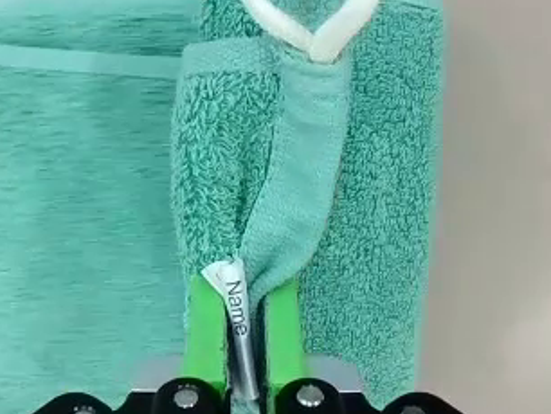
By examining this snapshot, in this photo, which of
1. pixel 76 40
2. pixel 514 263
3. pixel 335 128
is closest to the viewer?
pixel 335 128

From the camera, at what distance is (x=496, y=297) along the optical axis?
0.246 metres

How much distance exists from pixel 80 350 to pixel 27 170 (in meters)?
0.069

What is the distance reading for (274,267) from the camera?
0.445ft

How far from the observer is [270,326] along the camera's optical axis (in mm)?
126

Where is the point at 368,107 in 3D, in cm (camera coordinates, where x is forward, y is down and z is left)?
(16.6, -2.5, -2.4)

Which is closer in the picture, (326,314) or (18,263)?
(326,314)

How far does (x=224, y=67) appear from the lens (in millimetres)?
132

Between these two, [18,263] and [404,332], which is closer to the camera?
[404,332]

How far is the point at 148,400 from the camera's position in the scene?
4.18 inches

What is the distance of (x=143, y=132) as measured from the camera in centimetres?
21.0

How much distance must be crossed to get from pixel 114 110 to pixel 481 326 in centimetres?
16.1

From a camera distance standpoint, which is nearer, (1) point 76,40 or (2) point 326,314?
(2) point 326,314

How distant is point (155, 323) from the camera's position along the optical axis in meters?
0.228

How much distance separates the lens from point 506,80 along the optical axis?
22.3 cm

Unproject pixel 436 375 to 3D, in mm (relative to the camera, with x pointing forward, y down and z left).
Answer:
(252, 68, -65)

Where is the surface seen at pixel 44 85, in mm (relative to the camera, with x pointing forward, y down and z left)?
(202, -39, 76)

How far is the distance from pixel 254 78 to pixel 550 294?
17.7cm

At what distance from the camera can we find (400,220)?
17.5cm

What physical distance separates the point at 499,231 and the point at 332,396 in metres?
0.156

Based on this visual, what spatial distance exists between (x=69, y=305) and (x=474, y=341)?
0.510 ft

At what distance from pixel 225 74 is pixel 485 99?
126 mm

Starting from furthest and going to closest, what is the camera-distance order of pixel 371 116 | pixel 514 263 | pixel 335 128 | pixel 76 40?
pixel 514 263 → pixel 76 40 → pixel 371 116 → pixel 335 128
